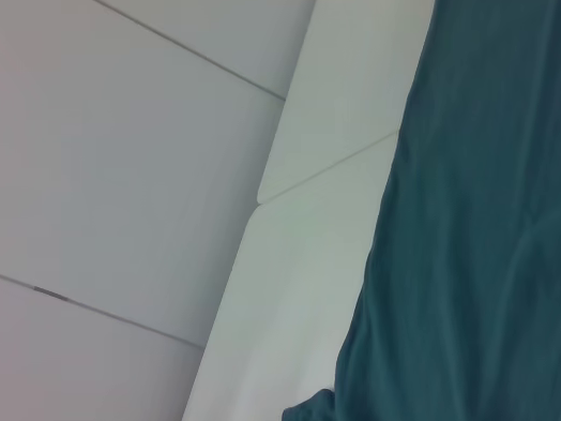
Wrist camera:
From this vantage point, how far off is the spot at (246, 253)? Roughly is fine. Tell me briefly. The depth is 847 millimeters.
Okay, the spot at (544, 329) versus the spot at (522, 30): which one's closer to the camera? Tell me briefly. I'd say the spot at (544, 329).
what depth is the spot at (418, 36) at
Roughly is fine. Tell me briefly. The camera is 645 millimeters from the spot at (418, 36).
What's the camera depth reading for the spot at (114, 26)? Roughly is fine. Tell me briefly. 921 millimeters, roughly.
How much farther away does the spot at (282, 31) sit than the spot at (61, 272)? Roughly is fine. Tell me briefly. My estimate is 180 millimeters.
